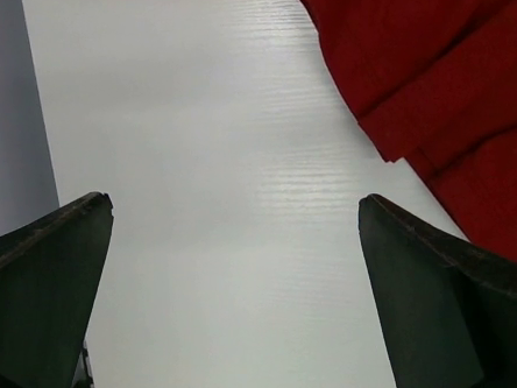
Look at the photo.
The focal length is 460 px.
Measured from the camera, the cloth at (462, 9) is 25cm away.
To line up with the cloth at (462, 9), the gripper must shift right.
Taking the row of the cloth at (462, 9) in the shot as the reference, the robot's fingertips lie below it.
